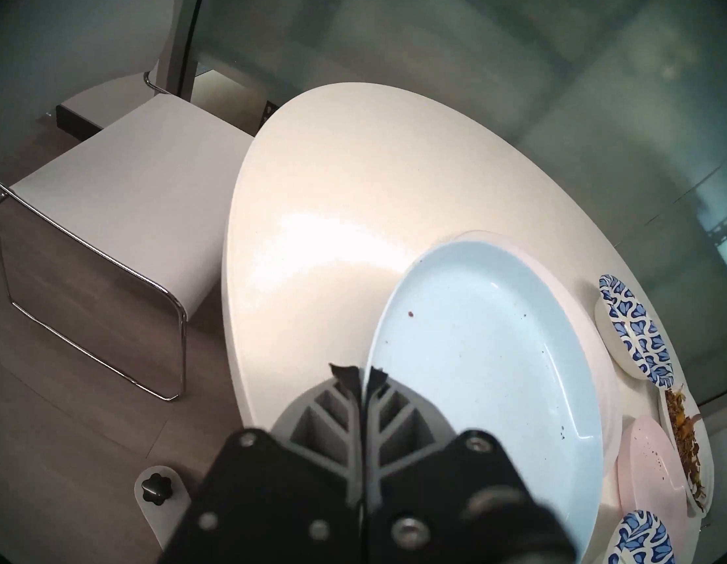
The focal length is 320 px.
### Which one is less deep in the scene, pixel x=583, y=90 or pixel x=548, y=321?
Pixel x=548, y=321.

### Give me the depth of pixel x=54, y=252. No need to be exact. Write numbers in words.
Seven hundred sixty-nine millimetres.

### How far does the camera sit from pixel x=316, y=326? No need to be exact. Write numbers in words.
Two hundred one millimetres.

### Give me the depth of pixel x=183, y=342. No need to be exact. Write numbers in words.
Five hundred forty-nine millimetres.

